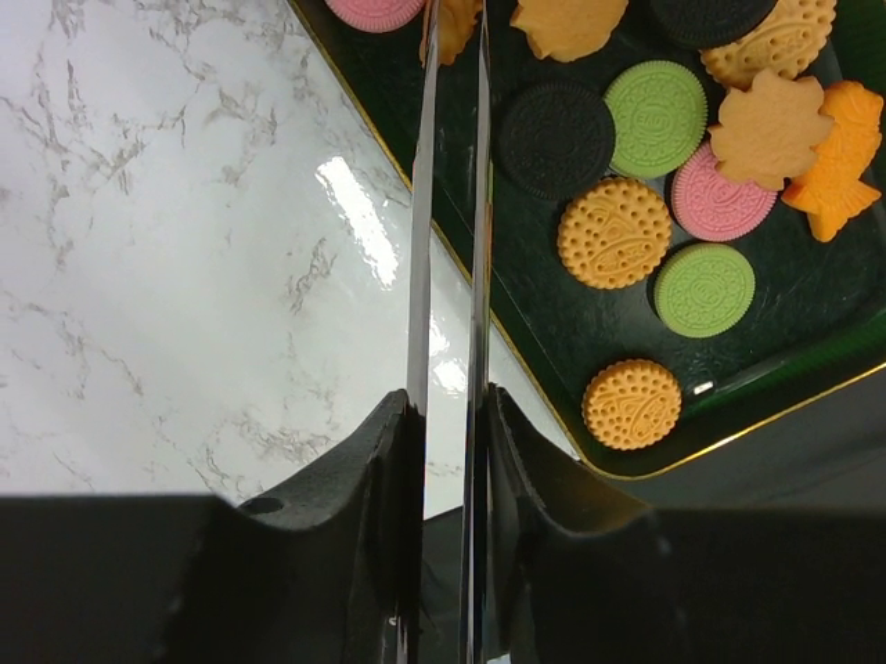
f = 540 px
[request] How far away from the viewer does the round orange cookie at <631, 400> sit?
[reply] 26.2cm, roughly.
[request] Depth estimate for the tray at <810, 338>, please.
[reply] The tray at <810, 338> sits about 26.3cm away.
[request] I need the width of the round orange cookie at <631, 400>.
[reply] Around 4.7cm, I'd say.
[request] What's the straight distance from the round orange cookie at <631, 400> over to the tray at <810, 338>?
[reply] About 9.3cm.
